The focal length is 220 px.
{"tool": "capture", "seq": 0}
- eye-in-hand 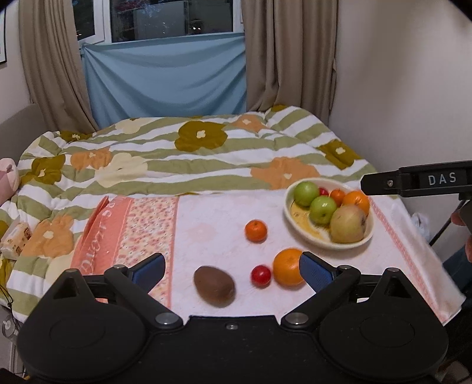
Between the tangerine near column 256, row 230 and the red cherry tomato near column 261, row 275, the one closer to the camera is the red cherry tomato.
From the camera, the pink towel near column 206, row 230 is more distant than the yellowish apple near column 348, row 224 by 77 millimetres.
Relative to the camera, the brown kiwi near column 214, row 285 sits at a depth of 284 millimetres.
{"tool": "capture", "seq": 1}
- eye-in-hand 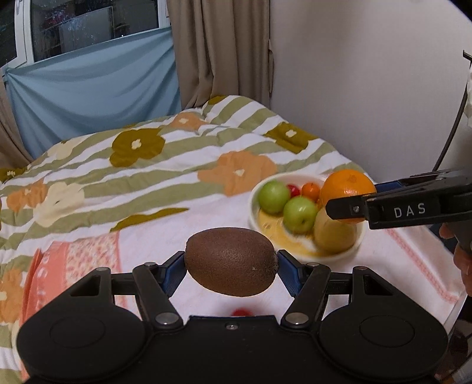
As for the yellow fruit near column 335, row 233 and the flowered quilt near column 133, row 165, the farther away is the flowered quilt.
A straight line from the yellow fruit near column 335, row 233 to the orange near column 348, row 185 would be 112 millimetres long.
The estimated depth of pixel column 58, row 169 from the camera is 776 millimetres.
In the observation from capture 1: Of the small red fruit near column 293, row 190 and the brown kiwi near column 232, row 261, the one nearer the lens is the brown kiwi.
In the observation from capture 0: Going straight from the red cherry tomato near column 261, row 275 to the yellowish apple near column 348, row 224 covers 166 millimetres.
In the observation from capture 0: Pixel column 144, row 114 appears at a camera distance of 1405 millimetres.
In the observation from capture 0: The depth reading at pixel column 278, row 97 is 1213 millimetres.
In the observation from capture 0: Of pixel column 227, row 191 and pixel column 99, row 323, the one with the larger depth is pixel column 227, row 191.
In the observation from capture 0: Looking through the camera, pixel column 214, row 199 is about 469 millimetres away.
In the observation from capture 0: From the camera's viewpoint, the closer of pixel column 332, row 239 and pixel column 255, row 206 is pixel column 332, row 239.
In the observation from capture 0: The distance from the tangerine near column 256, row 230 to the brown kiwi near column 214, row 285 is 127 millimetres.
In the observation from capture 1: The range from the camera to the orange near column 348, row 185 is 177 millimetres.
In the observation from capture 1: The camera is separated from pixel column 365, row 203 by 119 millimetres.
